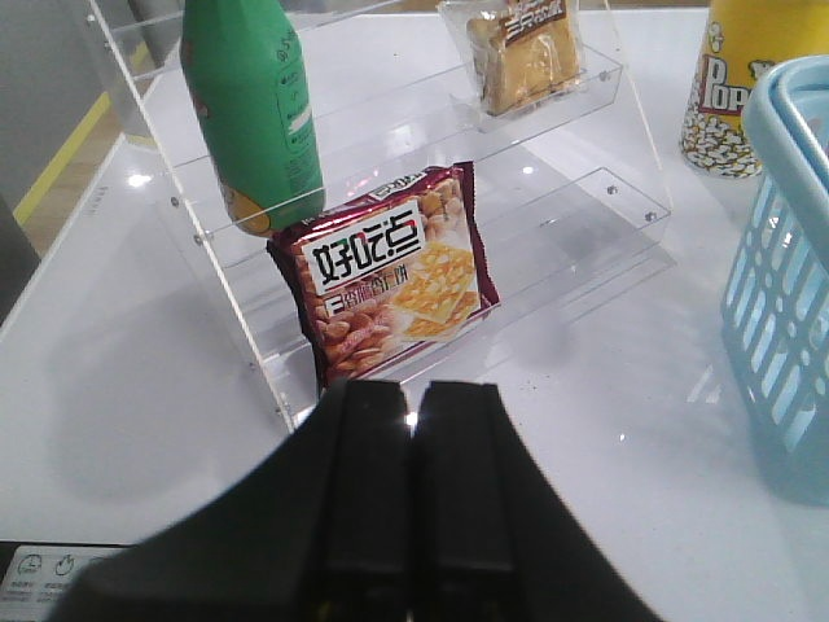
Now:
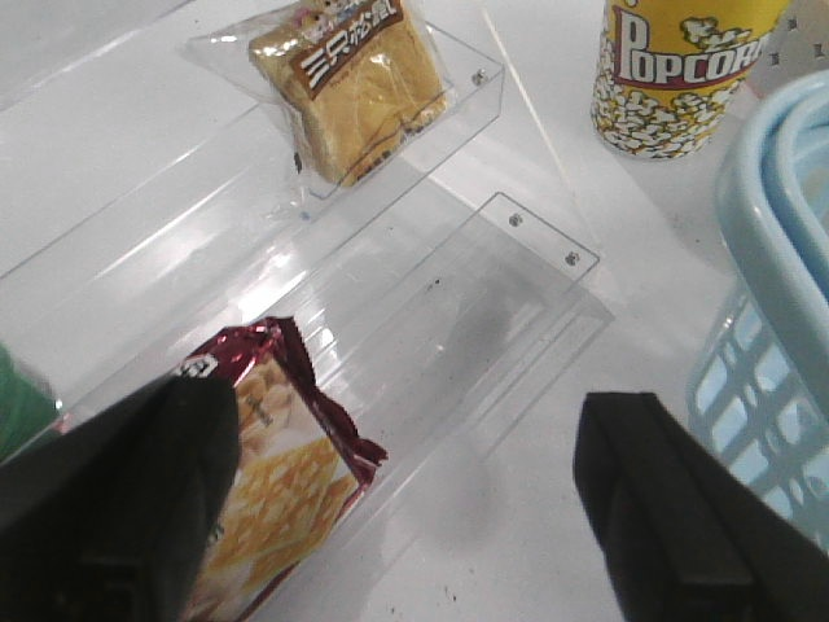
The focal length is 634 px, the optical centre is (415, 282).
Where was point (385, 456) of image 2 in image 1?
[498, 302]
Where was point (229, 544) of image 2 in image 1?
[406, 292]
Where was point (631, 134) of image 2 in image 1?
[707, 153]
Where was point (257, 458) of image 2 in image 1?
[435, 239]
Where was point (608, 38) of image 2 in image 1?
[697, 79]
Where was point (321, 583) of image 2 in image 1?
[443, 369]
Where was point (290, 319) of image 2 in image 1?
[471, 162]
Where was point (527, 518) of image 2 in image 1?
[592, 361]
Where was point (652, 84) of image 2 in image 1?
[725, 111]
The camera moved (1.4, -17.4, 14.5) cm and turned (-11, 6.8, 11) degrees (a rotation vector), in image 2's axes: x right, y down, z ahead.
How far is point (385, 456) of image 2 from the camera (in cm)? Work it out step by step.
Same point in image 1: (498, 302)
Lens distortion: small
Corrected for the turn = (498, 302) rotated by (11, -6.8, -11) degrees = (414, 171)
Parallax in y = 171 - 456 = -285 px
Pixels from centre = 171 - 282 = -111 px
Depth = (focal length × move down - pixels from centre × move ahead) / parallax = (634 × (-17.4) - (-111) × 14.5) / (-285) = (-11031.6 - (-1609.5)) / (-285) = -9422.1 / (-285) = 33.1 cm
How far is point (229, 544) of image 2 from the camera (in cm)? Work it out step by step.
Same point in image 1: (406, 292)
Lens distortion: small
Corrected for the turn = (406, 292) rotated by (11, -6.8, -11) degrees = (320, 178)
Parallax in y = 178 - 544 = -366 px
Pixels from centre = 178 - 282 = -104 px
Depth = (focal length × move down - pixels from centre × move ahead) / parallax = (634 × (-17.4) - (-104) × 14.5) / (-366) = (-11031.6 - (-1508)) / (-366) = -9523.6 / (-366) = 26.0 cm
